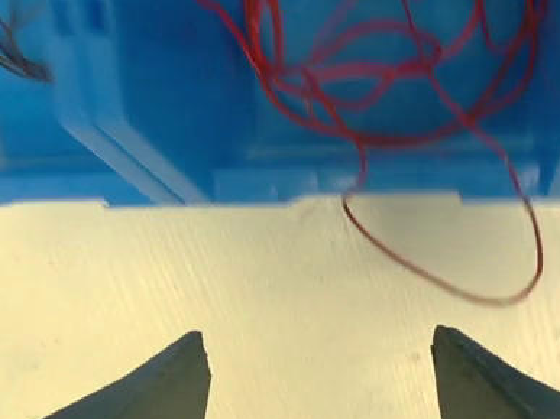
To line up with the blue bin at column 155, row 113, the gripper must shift left.
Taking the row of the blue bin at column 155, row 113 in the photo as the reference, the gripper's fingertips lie below it.
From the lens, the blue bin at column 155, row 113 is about 0.188 m away.
